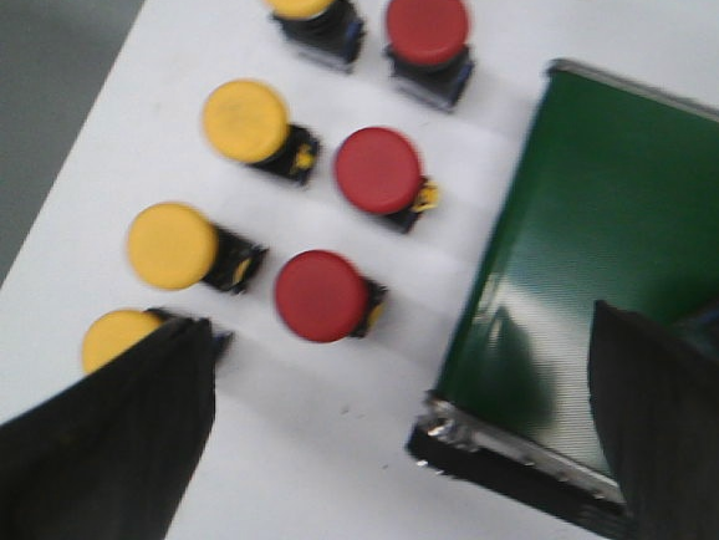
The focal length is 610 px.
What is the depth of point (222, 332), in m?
0.310
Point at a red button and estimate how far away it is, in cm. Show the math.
Position in the image: (427, 14)
Endpoints: (386, 23), (468, 23)
Size in the image = 468 - 386 = 82 px
Physical size ≈ 3.5 cm
Depth = focal length * physical size / size in the image = 610 * 3.5 / 82 = 26.0 cm
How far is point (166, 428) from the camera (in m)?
0.090
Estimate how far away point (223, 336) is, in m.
0.309
